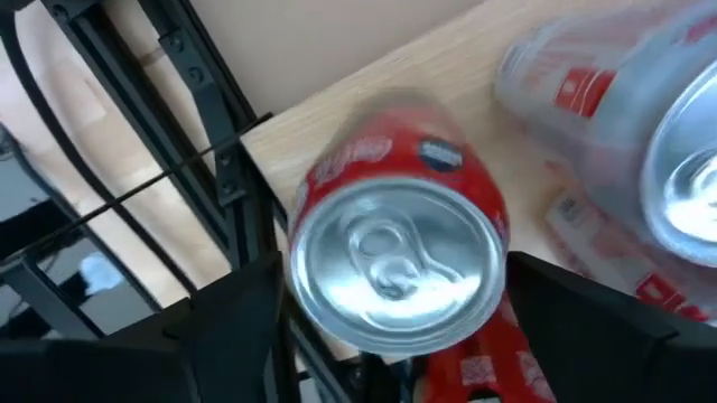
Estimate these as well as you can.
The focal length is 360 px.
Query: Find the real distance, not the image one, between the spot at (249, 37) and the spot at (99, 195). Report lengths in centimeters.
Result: Just about 17.3 centimeters.
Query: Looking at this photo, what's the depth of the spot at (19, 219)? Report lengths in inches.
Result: 11.7 inches, roughly.
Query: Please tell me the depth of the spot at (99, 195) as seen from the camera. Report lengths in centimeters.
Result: It's 28.2 centimeters away.
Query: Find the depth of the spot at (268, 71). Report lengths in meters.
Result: Somewhere near 0.248 meters.
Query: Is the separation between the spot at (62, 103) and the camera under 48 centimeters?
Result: Yes
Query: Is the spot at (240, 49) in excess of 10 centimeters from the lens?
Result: Yes
